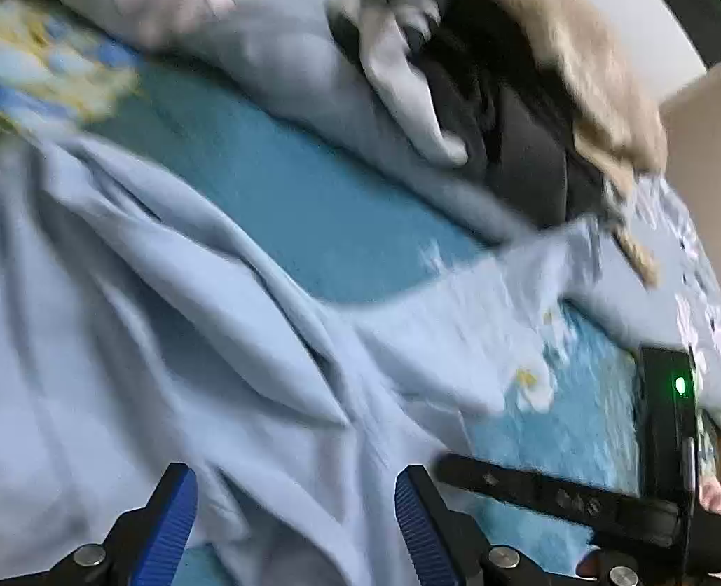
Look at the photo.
**Relative to the camera, is the point at column 76, row 59 farther off than the point at column 124, row 530?
[A] No
[B] Yes**
[B]

**The point at column 413, row 451 is how far from the camera?
[A] 54 centimetres
[B] 37 centimetres
[C] 78 centimetres
[D] 26 centimetres**
[D]

**quick q: the point at column 148, row 336 farther from cam than the point at column 303, row 247?
[A] No
[B] Yes**
[A]

**Who's farther from the camera here, the point at column 7, row 342 or the point at column 174, row 154?
[A] the point at column 174, row 154
[B] the point at column 7, row 342**
[A]

**Estimate the true distance between the point at column 303, row 247 and the point at column 124, row 530.
[A] 23 centimetres
[B] 11 centimetres
[C] 6 centimetres
[D] 3 centimetres**
[A]

